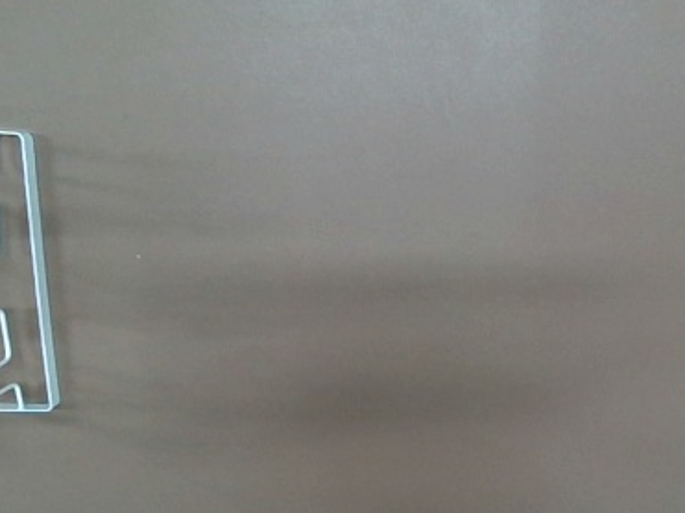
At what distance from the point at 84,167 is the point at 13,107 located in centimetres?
6.5

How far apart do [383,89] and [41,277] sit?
1.030ft

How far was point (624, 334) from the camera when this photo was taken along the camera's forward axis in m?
0.571

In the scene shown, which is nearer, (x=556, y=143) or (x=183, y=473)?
(x=556, y=143)

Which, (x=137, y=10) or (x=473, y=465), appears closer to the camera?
(x=137, y=10)

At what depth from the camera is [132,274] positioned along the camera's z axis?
60.7cm

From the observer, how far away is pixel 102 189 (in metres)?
0.596

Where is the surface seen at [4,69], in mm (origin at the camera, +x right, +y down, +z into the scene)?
(-249, -138, 587)

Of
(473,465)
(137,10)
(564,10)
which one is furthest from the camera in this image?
(473,465)

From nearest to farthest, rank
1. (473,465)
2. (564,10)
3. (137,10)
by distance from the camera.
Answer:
1. (564,10)
2. (137,10)
3. (473,465)

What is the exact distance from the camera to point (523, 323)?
579 mm

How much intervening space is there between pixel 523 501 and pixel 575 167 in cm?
29.6

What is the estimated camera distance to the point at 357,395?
60.6 centimetres

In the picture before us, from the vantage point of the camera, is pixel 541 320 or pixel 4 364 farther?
pixel 4 364

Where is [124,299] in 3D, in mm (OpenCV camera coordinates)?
(-175, 37, 612)

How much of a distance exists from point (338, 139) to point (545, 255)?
0.616 ft

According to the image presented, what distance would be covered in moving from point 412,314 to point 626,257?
0.182 metres

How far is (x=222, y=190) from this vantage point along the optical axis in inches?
23.07

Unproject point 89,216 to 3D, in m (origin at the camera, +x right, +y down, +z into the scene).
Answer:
(-0.196, -0.030, 0.602)

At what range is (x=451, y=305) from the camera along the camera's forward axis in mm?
582

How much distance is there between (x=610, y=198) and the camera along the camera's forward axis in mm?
553

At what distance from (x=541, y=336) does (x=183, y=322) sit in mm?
296

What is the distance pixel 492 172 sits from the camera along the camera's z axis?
0.560 meters
